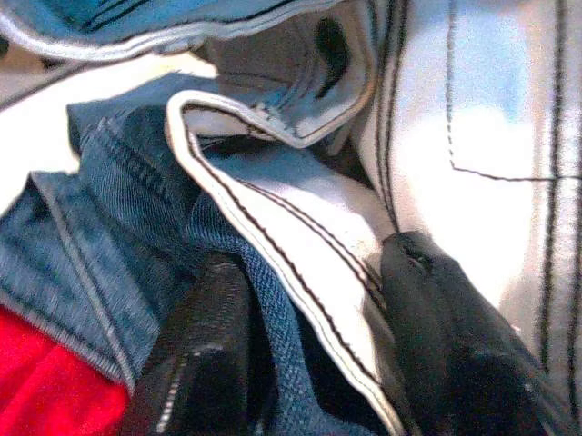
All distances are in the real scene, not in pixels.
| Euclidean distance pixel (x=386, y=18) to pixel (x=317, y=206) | 55 millimeters |
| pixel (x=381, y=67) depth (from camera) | 105 millimeters |
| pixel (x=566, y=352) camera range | 73 millimeters |
